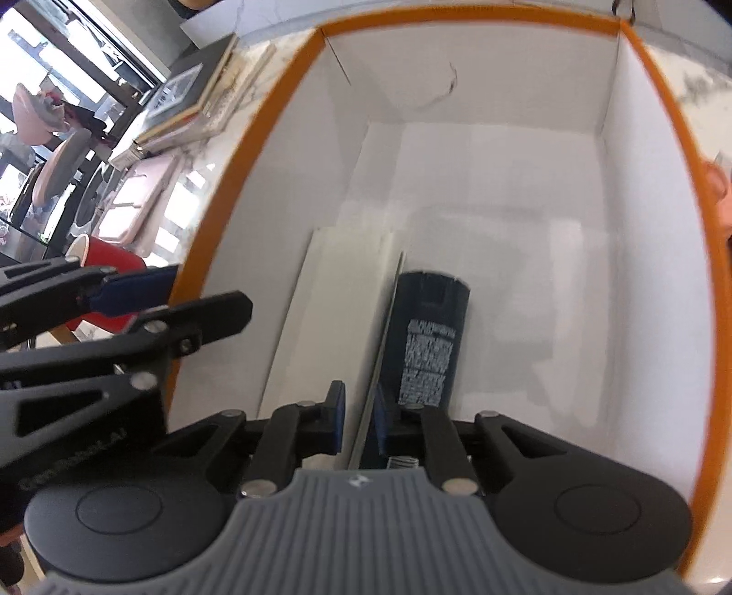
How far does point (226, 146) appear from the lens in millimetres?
368

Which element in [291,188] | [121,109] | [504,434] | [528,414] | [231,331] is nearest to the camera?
[504,434]

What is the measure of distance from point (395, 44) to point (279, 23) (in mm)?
1959

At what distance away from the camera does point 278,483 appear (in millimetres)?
57

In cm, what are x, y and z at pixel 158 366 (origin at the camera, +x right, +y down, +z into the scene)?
(-5.7, 1.6, 8.4)

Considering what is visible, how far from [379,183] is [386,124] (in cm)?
6.9

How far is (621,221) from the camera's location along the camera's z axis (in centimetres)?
17.2

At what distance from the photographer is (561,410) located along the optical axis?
16.9 cm

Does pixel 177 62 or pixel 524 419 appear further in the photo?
pixel 177 62

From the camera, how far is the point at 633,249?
150mm

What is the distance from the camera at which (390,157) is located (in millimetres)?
266

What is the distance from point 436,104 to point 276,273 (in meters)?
0.19

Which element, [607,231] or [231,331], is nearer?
[231,331]

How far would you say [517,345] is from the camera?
0.19m

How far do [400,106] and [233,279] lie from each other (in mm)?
206

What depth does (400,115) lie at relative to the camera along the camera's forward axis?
0.27 m

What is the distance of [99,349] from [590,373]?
0.23m

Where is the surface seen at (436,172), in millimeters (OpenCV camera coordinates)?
(58, -105, 247)

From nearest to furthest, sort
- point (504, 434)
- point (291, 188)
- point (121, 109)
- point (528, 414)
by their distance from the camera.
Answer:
point (504, 434), point (528, 414), point (291, 188), point (121, 109)

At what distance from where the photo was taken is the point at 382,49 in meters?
0.20

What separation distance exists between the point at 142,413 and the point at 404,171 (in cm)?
24.7

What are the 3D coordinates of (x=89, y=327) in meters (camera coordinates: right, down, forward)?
(-0.377, 0.026, 0.369)

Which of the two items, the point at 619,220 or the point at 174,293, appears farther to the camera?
the point at 619,220
